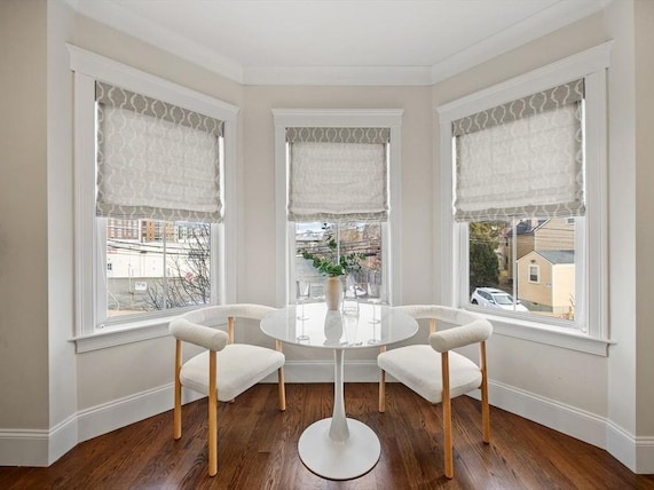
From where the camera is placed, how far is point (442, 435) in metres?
1.92

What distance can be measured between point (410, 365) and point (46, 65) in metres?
2.60

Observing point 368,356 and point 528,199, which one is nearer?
point 528,199

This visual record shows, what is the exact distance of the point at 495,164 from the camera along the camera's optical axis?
2252mm

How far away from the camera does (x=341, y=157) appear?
2648mm

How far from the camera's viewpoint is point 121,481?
5.39ft

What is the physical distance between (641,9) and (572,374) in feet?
6.75

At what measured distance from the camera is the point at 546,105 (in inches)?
78.0

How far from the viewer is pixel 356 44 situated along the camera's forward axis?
2.30m

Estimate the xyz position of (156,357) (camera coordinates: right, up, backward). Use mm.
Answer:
(-1175, -781, -2246)

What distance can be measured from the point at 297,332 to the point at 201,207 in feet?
4.42

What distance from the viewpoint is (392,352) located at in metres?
2.02

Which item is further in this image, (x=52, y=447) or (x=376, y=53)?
(x=376, y=53)

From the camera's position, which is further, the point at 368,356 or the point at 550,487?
the point at 368,356

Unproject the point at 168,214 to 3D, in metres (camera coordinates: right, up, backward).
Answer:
(-1.11, 0.21, -2.29)

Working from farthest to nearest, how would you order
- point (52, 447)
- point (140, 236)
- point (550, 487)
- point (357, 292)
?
point (357, 292), point (140, 236), point (52, 447), point (550, 487)

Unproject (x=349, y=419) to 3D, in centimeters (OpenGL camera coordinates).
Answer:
(15, -114, -207)

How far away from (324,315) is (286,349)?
2.87 feet

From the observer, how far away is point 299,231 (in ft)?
8.94

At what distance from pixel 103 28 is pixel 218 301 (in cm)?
197

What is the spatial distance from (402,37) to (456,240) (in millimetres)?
1549

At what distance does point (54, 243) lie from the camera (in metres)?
1.82

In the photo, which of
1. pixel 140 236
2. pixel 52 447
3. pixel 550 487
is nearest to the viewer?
pixel 550 487
